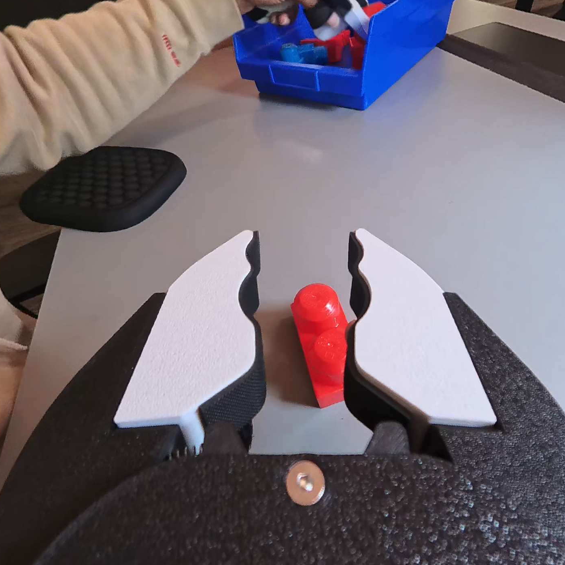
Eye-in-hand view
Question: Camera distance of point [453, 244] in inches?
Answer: 9.5

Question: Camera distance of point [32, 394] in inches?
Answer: 9.4

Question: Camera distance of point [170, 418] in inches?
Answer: 2.6

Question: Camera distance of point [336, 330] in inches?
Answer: 7.0

